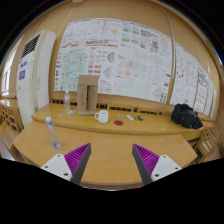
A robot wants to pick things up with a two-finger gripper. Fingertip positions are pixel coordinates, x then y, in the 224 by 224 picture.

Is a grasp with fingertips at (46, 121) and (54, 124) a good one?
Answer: Yes

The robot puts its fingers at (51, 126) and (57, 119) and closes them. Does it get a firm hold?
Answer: No

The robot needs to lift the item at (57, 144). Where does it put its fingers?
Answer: [[43, 125], [52, 120]]

